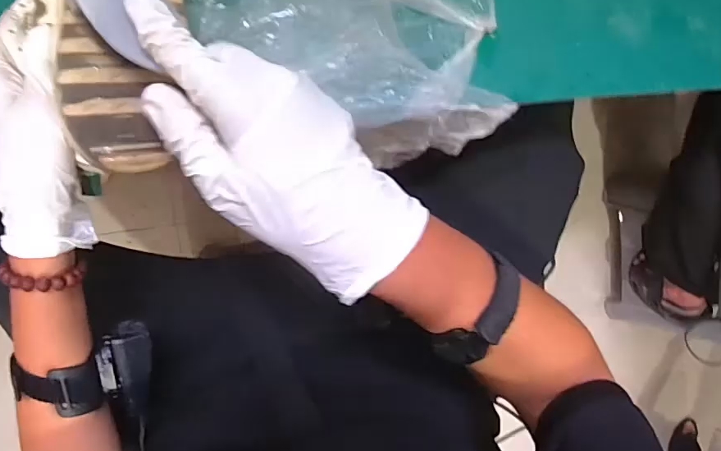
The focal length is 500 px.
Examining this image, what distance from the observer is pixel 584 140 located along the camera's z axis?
1.15 meters

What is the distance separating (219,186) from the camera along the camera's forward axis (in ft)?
0.74

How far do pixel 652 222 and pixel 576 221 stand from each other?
0.30 m

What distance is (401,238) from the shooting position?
24.5 cm

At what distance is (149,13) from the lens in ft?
0.68

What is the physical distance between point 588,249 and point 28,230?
126.2 centimetres

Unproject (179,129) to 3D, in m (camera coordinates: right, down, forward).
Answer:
(-0.084, -0.044, 0.221)

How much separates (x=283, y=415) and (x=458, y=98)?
30.0 centimetres

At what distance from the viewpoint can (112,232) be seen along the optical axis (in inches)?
38.10

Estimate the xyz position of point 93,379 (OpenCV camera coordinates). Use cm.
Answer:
(-17.8, 10.8, 29.6)

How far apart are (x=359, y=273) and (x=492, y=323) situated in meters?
0.09

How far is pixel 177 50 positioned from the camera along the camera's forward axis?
0.698 feet

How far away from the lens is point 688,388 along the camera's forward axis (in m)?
1.25

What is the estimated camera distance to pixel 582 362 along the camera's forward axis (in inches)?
12.31

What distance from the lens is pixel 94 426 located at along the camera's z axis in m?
0.29

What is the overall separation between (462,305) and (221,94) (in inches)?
6.57

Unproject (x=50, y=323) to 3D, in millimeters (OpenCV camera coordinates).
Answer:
(-186, 63, 260)
